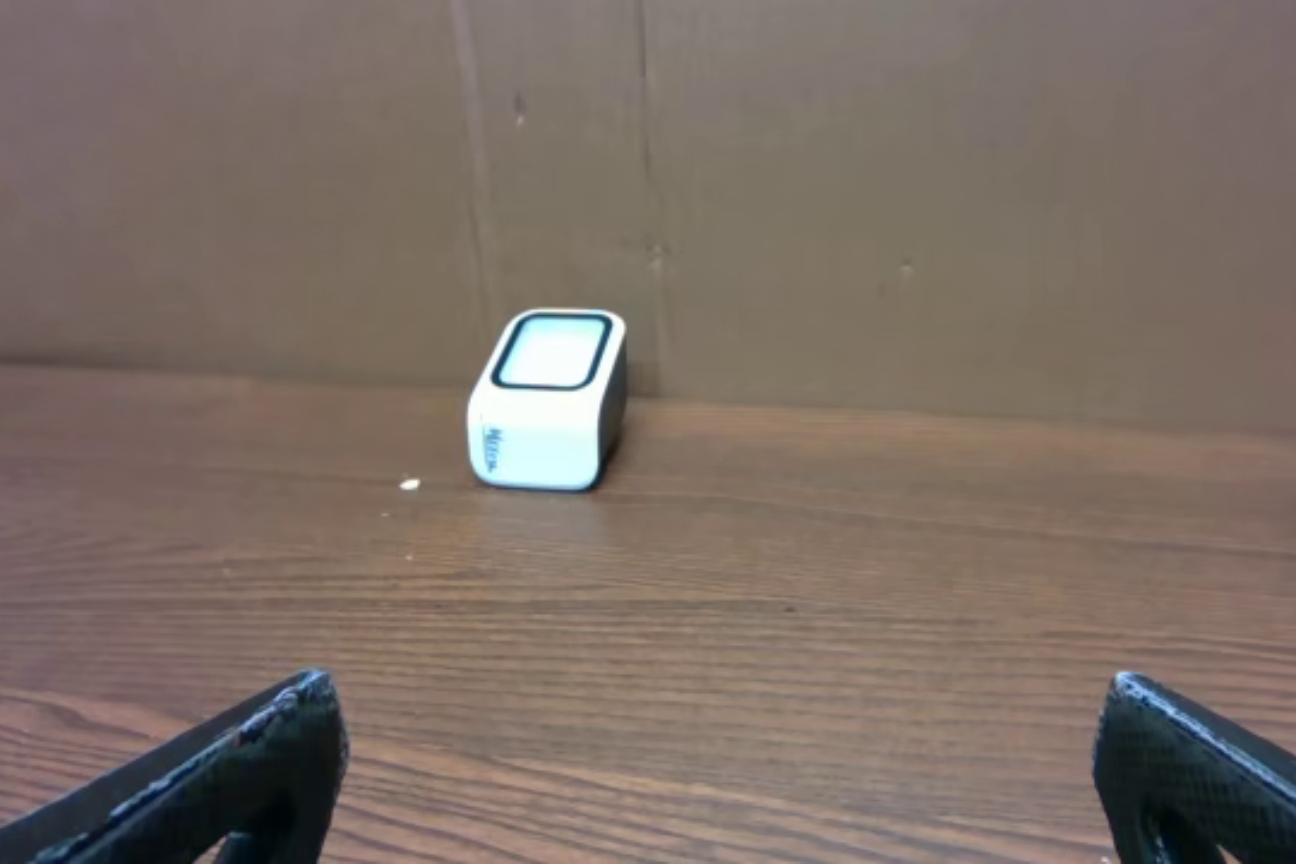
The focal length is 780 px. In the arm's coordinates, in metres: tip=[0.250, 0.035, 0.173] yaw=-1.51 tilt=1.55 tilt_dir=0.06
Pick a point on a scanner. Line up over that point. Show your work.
Scanner: at (546, 399)
Spot straight below the gripper: below the picture
Error right in the picture ≈ -0.115 m
Error up in the picture ≈ 0.393 m
Picture right, in the arm's axes = (cos(yaw), sin(yaw)) = (cos(-1.51), sin(-1.51)) = (0.061, -0.998)
Picture up, in the arm's axes = (-sin(yaw), cos(yaw)) = (0.998, 0.061)
Move = error right * picture right + error up * picture up = -0.115 * (0.061, -0.998) + 0.393 * (0.998, 0.061) = (0.385, 0.139) m
New position = tip + move = (0.250, 0.035) + (0.385, 0.139) = (0.635, 0.174) m
Distance to move = sqrt(0.385^2 + 0.139^2) = 0.409 m
Lined up before moving (within 0.02 m)? 0.409 >= 0.02, so no
